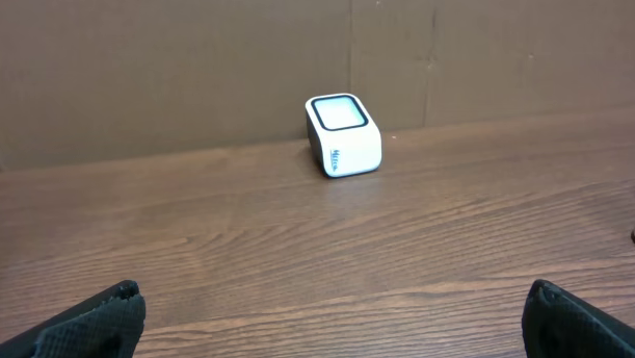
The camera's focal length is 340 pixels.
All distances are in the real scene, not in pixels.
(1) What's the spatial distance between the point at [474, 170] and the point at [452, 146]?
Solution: Looks like 3.4 in.
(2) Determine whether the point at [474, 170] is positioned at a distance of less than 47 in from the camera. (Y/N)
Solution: Y.
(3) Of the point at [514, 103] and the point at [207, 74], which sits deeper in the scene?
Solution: The point at [514, 103] is the more distant one.
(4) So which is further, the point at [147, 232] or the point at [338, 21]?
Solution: Looks like the point at [338, 21].
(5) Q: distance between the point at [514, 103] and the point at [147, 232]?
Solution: About 26.7 in.
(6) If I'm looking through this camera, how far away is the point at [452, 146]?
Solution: About 22.4 in.
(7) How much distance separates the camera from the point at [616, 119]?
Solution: Its depth is about 25.1 in.
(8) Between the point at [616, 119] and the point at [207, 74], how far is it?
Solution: Approximately 29.7 in.
